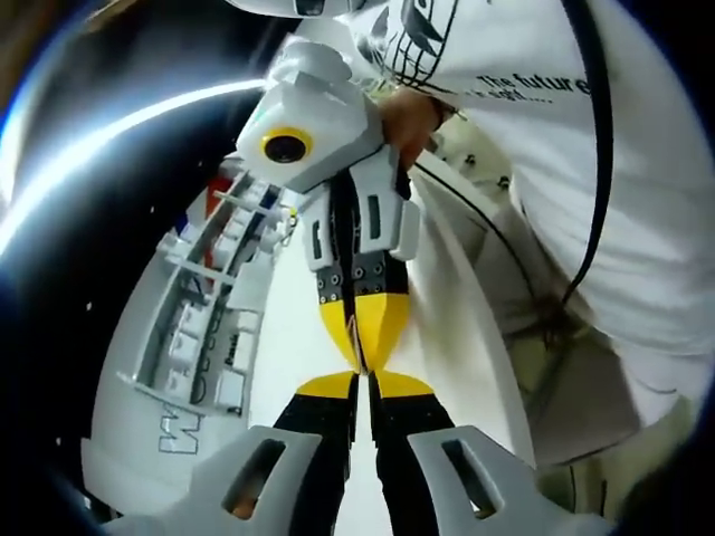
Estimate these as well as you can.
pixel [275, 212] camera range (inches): 134.3
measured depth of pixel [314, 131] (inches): 4.1
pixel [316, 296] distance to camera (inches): 16.6
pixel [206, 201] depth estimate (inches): 146.0
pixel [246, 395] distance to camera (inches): 76.8
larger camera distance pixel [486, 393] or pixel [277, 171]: pixel [277, 171]
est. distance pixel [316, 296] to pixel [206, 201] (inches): 180.1
